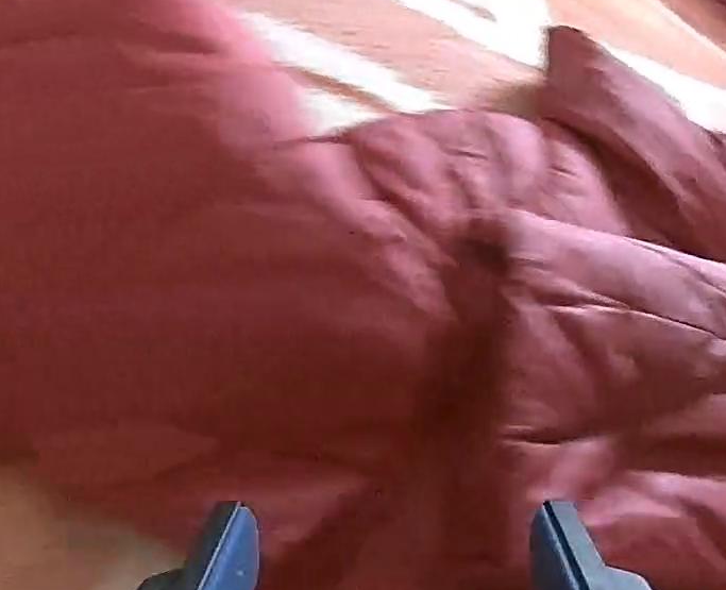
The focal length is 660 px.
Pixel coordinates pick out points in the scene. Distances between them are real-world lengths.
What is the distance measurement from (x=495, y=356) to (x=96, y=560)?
123 millimetres

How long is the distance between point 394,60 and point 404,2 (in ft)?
0.241

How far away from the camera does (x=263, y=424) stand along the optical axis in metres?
0.156

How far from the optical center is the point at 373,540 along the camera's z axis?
0.156m

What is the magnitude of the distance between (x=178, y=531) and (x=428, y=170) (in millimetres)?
162

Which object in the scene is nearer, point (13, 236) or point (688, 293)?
point (13, 236)

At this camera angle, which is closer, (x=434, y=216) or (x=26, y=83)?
(x=26, y=83)

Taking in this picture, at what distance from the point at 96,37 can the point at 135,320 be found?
3.42 inches

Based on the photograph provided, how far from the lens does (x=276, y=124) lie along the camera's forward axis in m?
0.170

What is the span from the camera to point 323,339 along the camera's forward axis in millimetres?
161

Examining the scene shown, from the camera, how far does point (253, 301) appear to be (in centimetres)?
15.8

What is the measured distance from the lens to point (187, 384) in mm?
153

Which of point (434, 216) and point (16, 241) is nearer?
point (16, 241)

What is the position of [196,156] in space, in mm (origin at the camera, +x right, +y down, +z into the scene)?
(-42, -35, 160)

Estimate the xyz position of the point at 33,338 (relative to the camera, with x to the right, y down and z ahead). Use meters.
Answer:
(-0.083, 0.010, 0.150)

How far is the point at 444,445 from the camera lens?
0.172 meters

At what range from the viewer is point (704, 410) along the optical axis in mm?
192

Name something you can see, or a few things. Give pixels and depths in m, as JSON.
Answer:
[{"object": "large dark red quilted jacket", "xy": [381, 287], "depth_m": 0.168}]
